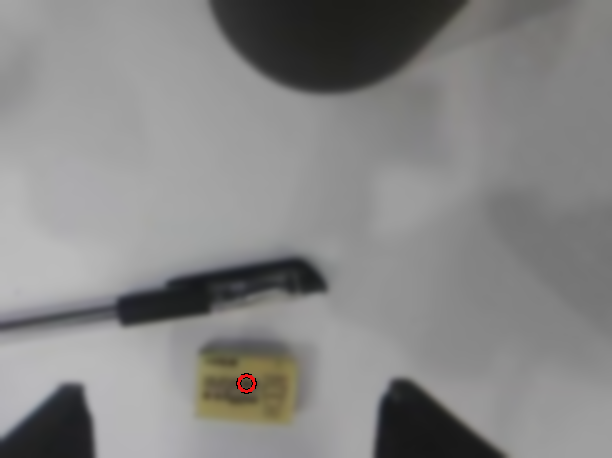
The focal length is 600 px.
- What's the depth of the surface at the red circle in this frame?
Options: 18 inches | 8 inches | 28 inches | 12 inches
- 8 inches
